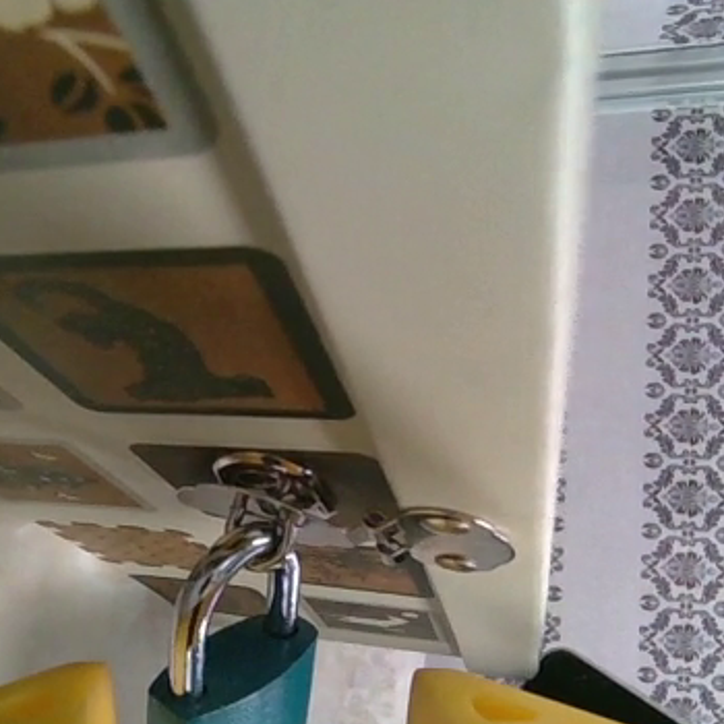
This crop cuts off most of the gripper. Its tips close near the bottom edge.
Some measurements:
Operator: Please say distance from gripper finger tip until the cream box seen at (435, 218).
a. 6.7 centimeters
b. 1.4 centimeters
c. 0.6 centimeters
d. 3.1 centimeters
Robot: a
